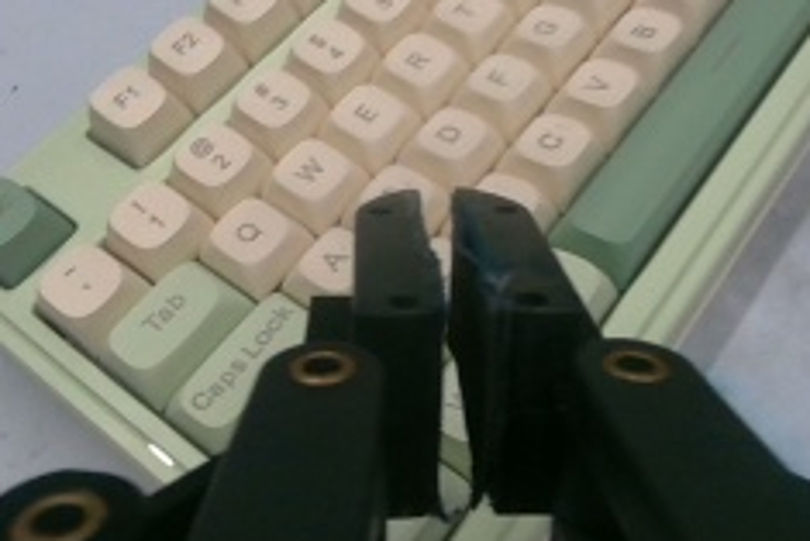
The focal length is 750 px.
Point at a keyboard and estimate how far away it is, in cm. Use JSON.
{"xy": [580, 53], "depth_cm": 17.0}
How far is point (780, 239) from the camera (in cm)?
16.8
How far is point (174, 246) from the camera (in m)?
0.15
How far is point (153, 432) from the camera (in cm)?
13.8
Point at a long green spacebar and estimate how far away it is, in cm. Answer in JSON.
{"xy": [611, 225], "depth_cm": 14.3}
